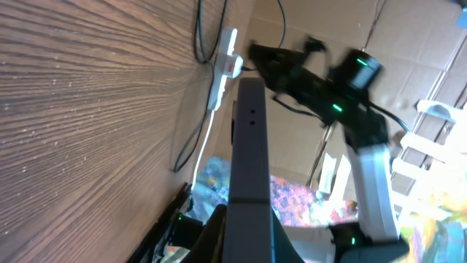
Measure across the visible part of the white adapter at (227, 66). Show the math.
Real span ≈ 20.4 cm
Endpoints: (220, 105), (236, 28)
Apparent span = sqrt((236 - 220)^2 + (105 - 28)^2) = 79 px
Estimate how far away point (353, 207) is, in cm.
107.7
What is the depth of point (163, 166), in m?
0.421
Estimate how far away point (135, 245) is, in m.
0.405
